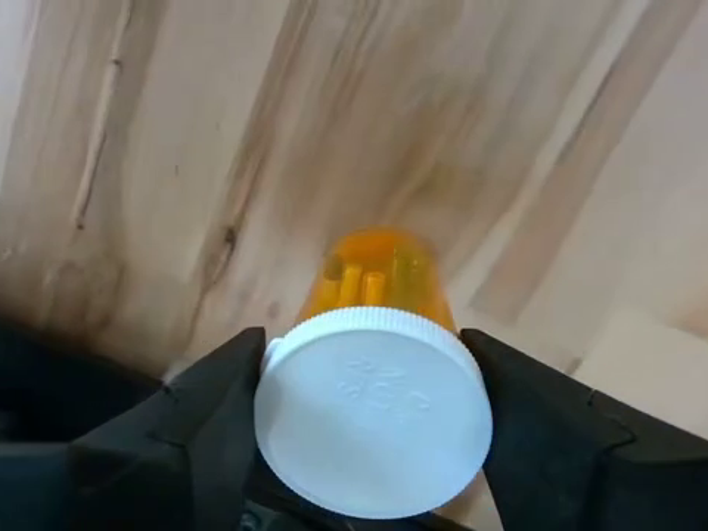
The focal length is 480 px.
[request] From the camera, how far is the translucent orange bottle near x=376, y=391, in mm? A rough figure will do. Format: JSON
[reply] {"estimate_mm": 85}
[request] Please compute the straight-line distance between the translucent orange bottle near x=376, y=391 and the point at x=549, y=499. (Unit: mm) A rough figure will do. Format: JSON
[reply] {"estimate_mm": 31}
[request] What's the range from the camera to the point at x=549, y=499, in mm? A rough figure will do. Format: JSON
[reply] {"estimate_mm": 72}
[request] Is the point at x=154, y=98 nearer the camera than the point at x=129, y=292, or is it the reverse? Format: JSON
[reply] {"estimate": "point at x=154, y=98"}
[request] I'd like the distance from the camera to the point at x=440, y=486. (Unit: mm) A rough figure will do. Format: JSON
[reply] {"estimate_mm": 90}
